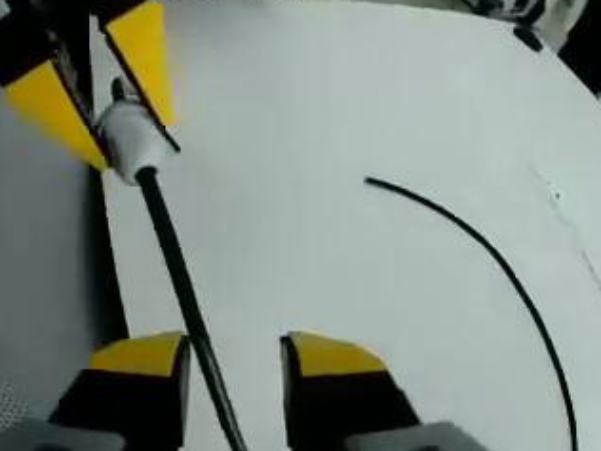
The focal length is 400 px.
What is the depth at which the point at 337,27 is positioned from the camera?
24.34 inches

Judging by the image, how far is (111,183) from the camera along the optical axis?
0.341 m

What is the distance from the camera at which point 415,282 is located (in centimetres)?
37.8

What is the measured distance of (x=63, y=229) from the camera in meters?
0.280

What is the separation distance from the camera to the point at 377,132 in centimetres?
48.4

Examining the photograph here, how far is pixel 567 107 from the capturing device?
740 mm

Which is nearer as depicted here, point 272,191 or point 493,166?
point 272,191

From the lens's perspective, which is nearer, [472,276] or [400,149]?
[472,276]

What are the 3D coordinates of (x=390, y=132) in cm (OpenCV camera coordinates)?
(11.6, -11.4, 49.1)

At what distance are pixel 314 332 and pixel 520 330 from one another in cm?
23.4

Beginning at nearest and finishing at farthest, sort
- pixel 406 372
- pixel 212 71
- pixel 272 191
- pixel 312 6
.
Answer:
pixel 406 372 → pixel 272 191 → pixel 212 71 → pixel 312 6

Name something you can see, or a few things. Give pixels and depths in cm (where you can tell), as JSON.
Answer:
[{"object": "cable", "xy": [189, 316]}, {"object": "gland", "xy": [128, 137], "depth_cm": 12.9}]

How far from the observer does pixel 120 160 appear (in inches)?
5.10

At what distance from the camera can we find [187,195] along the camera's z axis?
1.180 feet

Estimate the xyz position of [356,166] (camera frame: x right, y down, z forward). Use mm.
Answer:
(63, -64, 440)

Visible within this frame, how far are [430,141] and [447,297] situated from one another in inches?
8.75

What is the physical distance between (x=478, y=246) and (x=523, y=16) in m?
2.579

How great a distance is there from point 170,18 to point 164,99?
0.481 metres
